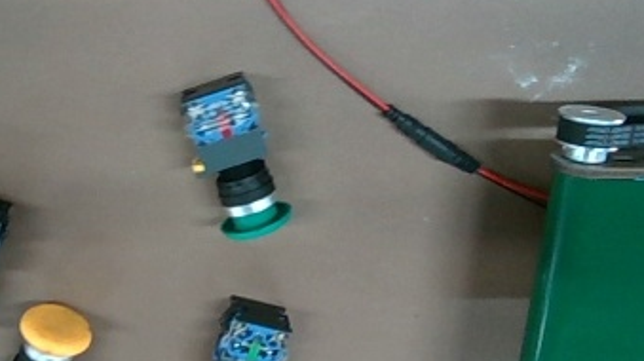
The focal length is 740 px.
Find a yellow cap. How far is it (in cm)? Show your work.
Location: (56, 327)
Endpoints: (23, 314), (88, 346)
Size in pixels = √((88 - 23)² + (346 - 314)²) = 72 px
Physical size ≈ 3.9 cm
Depth = focal length × physical size / size in pixels = 740 × 3.9 / 72 = 40.1 cm
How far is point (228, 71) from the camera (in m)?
0.374
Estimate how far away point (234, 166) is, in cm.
35.9
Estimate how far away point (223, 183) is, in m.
0.366
